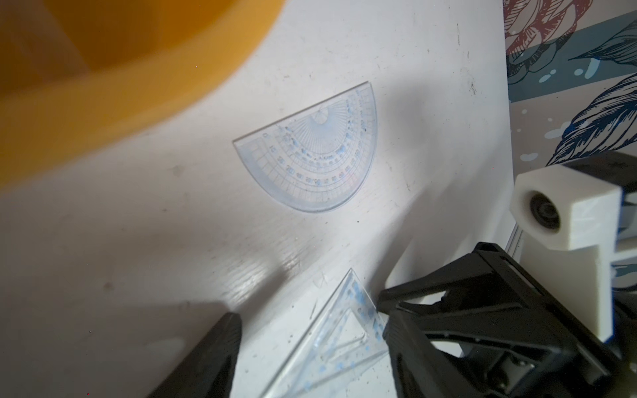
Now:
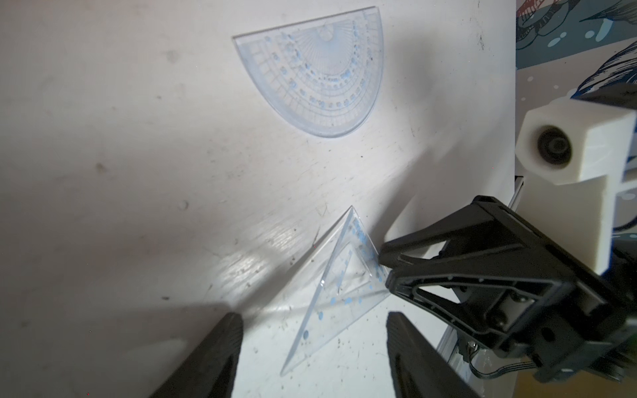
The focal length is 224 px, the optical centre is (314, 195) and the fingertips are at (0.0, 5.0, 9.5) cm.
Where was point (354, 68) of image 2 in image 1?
[349, 141]
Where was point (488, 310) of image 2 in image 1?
[489, 369]
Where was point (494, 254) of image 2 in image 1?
[492, 313]
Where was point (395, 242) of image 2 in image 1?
[393, 290]
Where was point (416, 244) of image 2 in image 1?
[414, 293]
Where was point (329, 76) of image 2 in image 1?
[325, 154]
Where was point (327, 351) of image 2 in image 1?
out of view
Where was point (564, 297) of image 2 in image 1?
[566, 364]
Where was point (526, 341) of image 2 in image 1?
out of view
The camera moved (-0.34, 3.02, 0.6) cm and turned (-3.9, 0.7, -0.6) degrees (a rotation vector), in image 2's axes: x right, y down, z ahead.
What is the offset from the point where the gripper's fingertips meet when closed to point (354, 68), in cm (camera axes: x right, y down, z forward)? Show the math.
Same point in image 1: (349, 141)
Lens distortion: small
Without the rotation = (349, 141) rotated by (3.9, -0.7, 0.6) degrees = (347, 125)
Disparity in y = 125 - 68 = 57 px
Pixels from centre = 125 - 195 = -70 px
Depth = (focal length × move down - pixels from centre × move ahead) / disparity = (224 × 3.02 - (-70) × 0.6) / 57 = (676.48 - (-42)) / 57 = 718.48 / 57 = 12.6 cm
Right of the camera ≈ 2.3 cm
Down from the camera ≈ -6.7 cm
From the fingertips = (right, down, depth) - fingertips = (2.3, -6.7, 12.6) - (0.0, 5.0, 9.5) = (2.3, -11.7, 3.1) cm
Is that point where the fingertips would close? no
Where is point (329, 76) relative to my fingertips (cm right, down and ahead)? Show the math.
Same point in image 1: (325, 154)
Lens distortion: small
Without the rotation = (325, 154) rotated by (3.9, -0.7, 0.6) degrees = (323, 138)
Disparity in y = 138 - 76 = 62 px
Pixels from centre = 138 - 195 = -57 px
Depth = (focal length × move down - pixels from centre × move ahead) / disparity = (224 × 3.02 - (-57) × 0.6) / 62 = (676.48 - (-34.2)) / 62 = 710.68 / 62 = 11.5 cm
Right of the camera ≈ 0.8 cm
Down from the camera ≈ -5.7 cm
From the fingertips = (right, down, depth) - fingertips = (0.8, -5.7, 11.5) - (0.0, 5.0, 9.5) = (0.8, -10.7, 2.0) cm
Is that point where the fingertips would close? no
